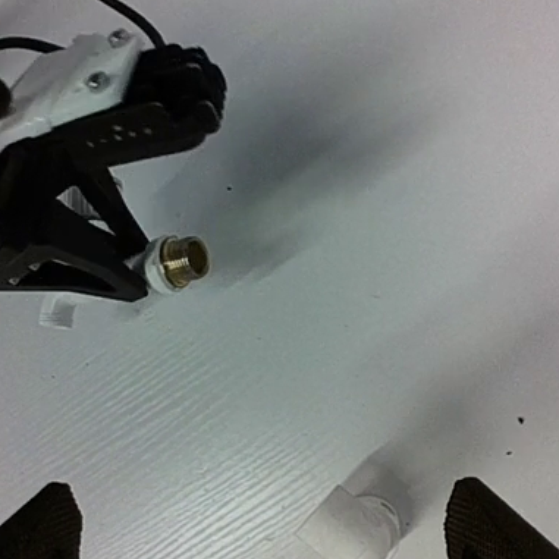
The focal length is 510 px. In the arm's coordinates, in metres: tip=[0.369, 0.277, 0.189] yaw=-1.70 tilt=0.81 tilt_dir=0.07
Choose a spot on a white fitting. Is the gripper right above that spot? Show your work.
White fitting: pixel (354, 531)
Spot straight below the gripper: (335, 451)
Offset right in the image ≈ 0.012 m
Offset up in the image ≈ -0.037 m
Image right, in the arm's axes = (cos(yaw), sin(yaw)) = (cos(-1.70), sin(-1.70)) = (-0.129, -0.992)
Image up, in the arm's axes = (-sin(yaw), cos(yaw)) = (0.992, -0.129)
Move = offset right × image right + offset up × image up = 0.012 × (-0.129, -0.992) + (-0.037) × (0.992, -0.129) = (-0.038, -0.007) m
Goal = tip + move = (0.369, 0.277) + (-0.038, -0.007) = (0.331, 0.270) m
Distance to move = √((-0.038)² + (-0.007)²) = 0.039 m
Lined up (within 0.02 m)? 0.039 ≥ 0.02, so no
